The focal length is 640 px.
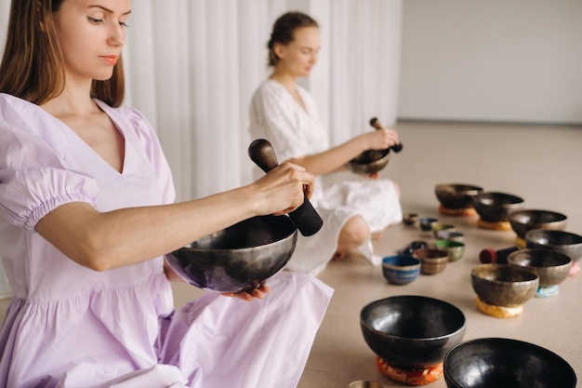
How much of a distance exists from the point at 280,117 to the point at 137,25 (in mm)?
783

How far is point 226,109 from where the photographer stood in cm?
367

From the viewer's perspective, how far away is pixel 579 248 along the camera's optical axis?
2641 mm

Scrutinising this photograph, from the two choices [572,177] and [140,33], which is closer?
[140,33]

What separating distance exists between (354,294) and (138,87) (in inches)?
55.3

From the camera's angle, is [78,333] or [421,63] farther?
[421,63]

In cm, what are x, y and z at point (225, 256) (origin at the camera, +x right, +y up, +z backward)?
(-13, -12, -124)

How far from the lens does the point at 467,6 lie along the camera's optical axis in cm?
844

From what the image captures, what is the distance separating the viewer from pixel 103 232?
1.09 meters

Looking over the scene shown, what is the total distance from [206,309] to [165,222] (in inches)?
17.8

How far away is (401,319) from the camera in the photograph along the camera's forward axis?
2.05 m

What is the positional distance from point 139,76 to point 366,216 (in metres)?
1.29

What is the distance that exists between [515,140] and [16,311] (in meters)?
6.47

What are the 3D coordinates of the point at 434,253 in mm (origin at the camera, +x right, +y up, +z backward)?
(645, -267, -2887)

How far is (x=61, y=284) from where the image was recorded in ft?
4.30

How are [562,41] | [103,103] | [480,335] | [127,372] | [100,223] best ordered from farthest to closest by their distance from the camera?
1. [562,41]
2. [480,335]
3. [103,103]
4. [127,372]
5. [100,223]

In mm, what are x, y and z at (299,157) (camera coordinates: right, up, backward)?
(40, 163, -2898)

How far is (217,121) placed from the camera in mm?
3584

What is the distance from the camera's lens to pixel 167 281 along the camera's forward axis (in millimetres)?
1564

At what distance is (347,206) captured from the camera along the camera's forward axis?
10.6ft

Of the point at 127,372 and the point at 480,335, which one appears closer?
the point at 127,372

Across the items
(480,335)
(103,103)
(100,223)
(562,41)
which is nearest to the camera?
(100,223)

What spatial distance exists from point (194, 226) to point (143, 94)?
2037 mm
